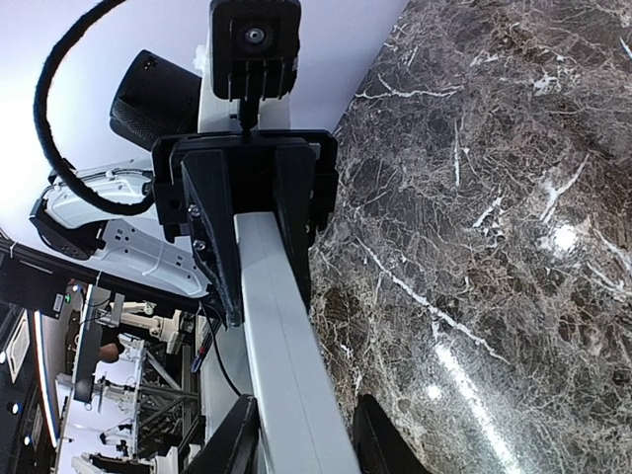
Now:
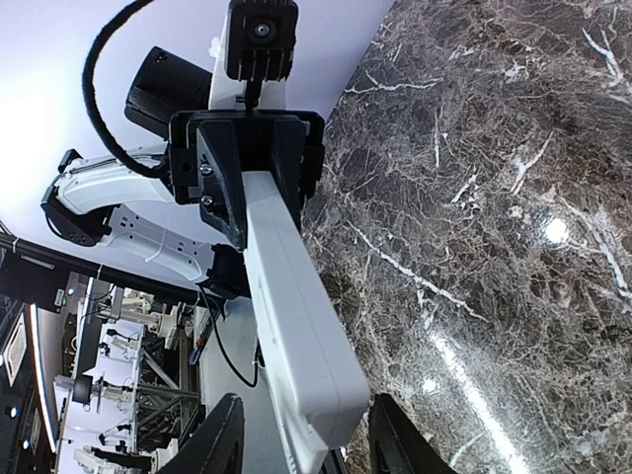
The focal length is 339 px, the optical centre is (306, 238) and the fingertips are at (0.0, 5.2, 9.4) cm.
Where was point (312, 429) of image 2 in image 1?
out of view
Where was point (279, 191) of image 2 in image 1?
[283, 244]
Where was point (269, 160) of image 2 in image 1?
[271, 198]
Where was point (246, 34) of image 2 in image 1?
[234, 41]
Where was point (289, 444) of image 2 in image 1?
out of view
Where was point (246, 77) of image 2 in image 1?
[238, 96]
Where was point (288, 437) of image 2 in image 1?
out of view
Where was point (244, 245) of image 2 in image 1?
[240, 322]
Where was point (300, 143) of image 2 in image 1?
[309, 175]
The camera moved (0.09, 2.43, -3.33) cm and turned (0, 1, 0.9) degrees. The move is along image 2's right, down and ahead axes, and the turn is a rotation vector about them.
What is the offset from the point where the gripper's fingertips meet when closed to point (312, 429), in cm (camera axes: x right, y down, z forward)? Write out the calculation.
Same point in image 1: out of view, so can't triangulate
Estimated depth ≈ 7.5 cm
Right of the camera ≈ 0.1 cm
Down from the camera ≈ 4.8 cm
From the fingertips = (right, down, depth) - fingertips = (0.1, 4.8, 7.5) - (0.0, 5.2, 9.4) = (0.1, -0.4, -1.9) cm
Between the fingers? maybe
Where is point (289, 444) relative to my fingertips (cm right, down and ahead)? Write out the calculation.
Same point in image 1: out of view, so can't triangulate
Estimated depth ≈ 8.9 cm
Right of the camera ≈ -0.5 cm
Down from the camera ≈ 6.2 cm
From the fingertips = (right, down, depth) - fingertips = (-0.5, 6.2, 8.9) - (0.0, 5.2, 9.4) = (-0.5, 1.0, -0.5) cm
Between the fingers? yes
